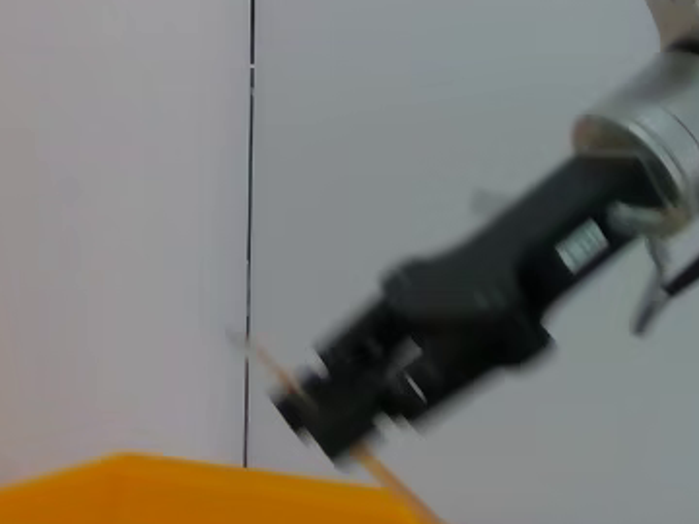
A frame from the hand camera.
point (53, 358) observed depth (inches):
29
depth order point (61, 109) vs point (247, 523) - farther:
point (61, 109)
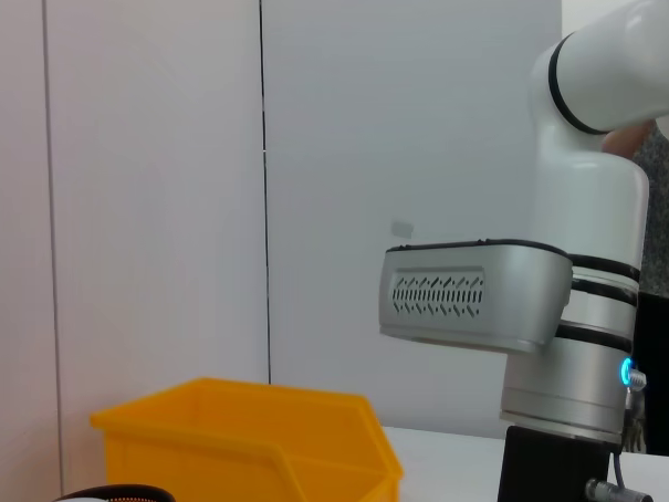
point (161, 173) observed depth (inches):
29
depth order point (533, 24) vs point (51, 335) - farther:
point (533, 24)
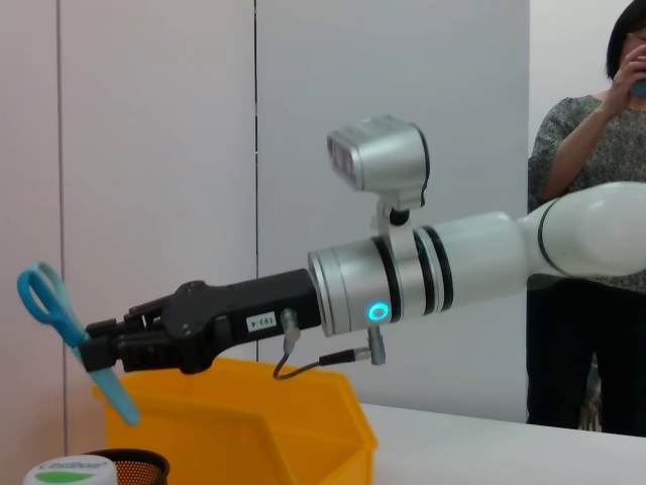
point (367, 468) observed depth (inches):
22
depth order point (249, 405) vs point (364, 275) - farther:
point (249, 405)
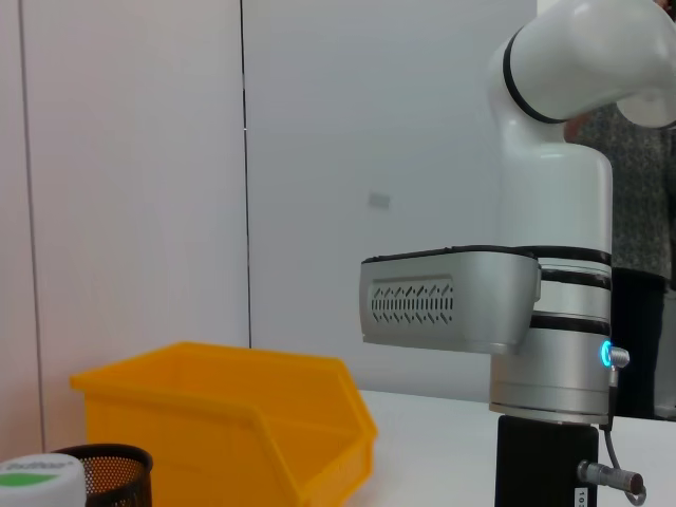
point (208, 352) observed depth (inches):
25
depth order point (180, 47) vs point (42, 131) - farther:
point (180, 47)
